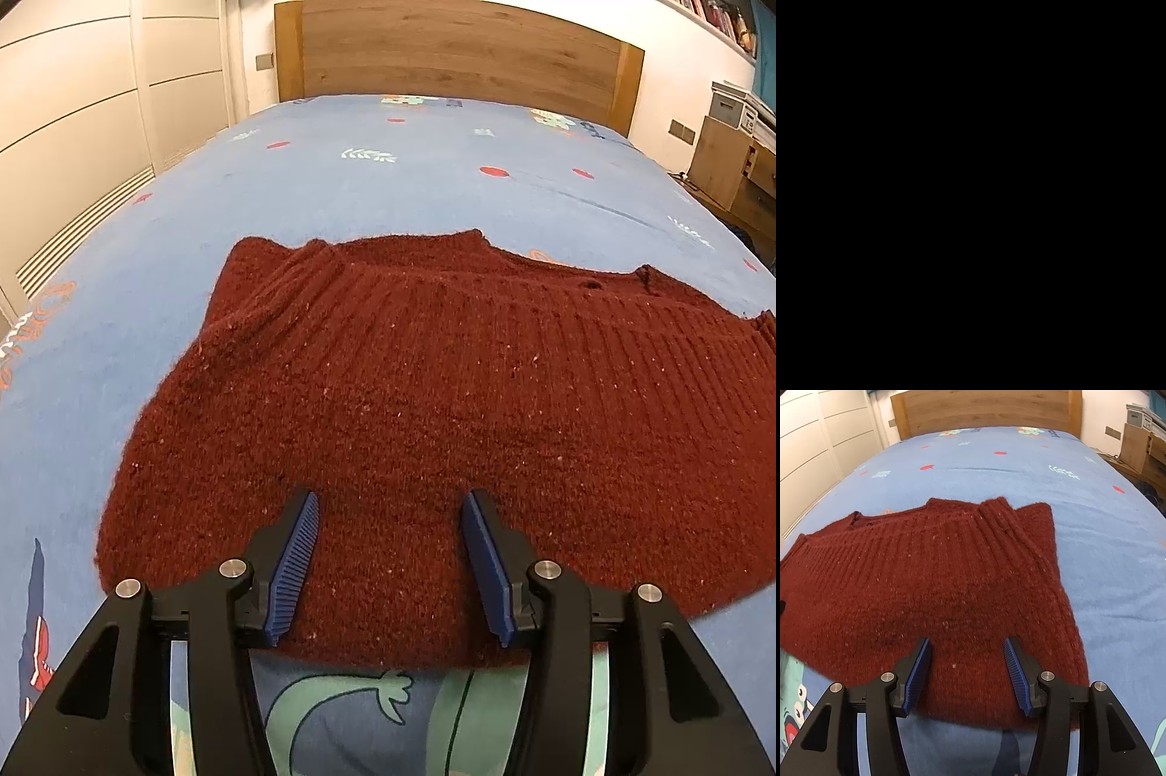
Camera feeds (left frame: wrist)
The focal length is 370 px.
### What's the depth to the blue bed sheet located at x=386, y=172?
The blue bed sheet located at x=386, y=172 sits about 460 millimetres away.

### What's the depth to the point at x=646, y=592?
The point at x=646, y=592 sits about 60 millimetres away.

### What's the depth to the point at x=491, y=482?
The point at x=491, y=482 sits about 125 millimetres away.

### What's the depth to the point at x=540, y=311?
The point at x=540, y=311 sits about 187 millimetres away.

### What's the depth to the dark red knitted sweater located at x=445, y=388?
The dark red knitted sweater located at x=445, y=388 sits about 150 millimetres away.

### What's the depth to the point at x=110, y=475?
The point at x=110, y=475 sits about 185 millimetres away.

